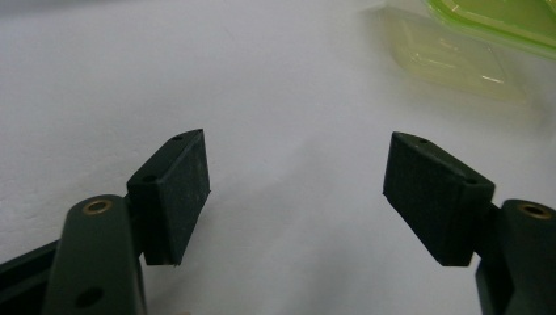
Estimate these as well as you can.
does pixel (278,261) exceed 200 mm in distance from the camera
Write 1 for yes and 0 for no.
0

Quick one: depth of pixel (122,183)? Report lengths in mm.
Around 112 mm.

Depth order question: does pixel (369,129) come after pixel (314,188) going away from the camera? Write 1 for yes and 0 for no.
1

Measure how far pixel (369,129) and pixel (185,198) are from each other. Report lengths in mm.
Around 121 mm.

